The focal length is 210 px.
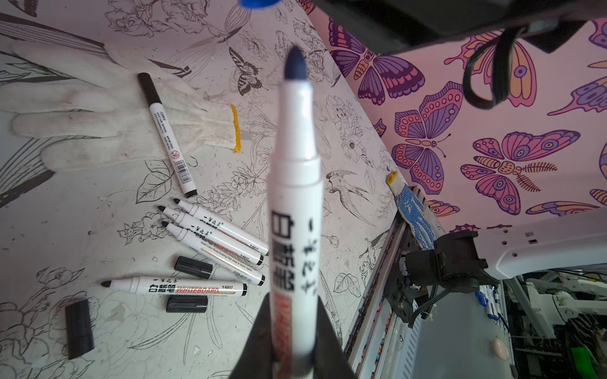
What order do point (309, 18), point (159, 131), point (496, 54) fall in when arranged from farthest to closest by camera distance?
point (309, 18) → point (159, 131) → point (496, 54)

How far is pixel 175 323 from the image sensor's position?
19.9cm

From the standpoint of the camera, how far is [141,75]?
0.769 feet

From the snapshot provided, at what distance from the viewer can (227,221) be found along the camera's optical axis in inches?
9.86

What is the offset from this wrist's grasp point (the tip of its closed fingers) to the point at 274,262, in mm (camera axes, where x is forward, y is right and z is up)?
(-41, -5, 32)

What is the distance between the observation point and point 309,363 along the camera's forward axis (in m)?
0.06

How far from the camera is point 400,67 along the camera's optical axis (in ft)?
1.89

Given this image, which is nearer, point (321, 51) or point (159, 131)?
point (159, 131)

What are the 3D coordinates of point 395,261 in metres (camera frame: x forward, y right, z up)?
(0.445, 0.214, -0.150)

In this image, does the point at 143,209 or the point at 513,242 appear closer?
the point at 143,209

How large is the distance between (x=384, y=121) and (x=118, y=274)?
69.0 cm

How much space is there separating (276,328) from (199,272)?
0.18 m

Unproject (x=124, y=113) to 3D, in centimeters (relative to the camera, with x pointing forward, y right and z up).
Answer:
(22.5, -17.9, 7.2)

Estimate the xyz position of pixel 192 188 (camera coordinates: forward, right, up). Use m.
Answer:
(0.235, -0.112, -0.003)

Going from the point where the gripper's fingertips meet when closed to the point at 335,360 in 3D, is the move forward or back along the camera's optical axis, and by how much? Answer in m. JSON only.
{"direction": "back", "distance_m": 0.036}

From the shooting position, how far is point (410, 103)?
599 mm

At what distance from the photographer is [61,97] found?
196mm

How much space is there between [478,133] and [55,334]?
78.9cm

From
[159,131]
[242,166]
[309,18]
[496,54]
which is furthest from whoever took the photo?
[309,18]

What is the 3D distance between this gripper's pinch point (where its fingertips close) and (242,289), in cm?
15.9

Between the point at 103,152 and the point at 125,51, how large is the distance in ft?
0.42

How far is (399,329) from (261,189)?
0.35 metres

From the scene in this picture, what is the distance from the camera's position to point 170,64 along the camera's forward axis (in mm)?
285

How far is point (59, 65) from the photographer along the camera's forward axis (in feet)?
0.66

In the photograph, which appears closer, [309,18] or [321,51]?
[321,51]

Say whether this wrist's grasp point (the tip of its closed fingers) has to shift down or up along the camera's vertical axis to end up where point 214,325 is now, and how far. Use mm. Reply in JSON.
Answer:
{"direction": "down", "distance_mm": 84}

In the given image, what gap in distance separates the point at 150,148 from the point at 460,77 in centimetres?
66.7
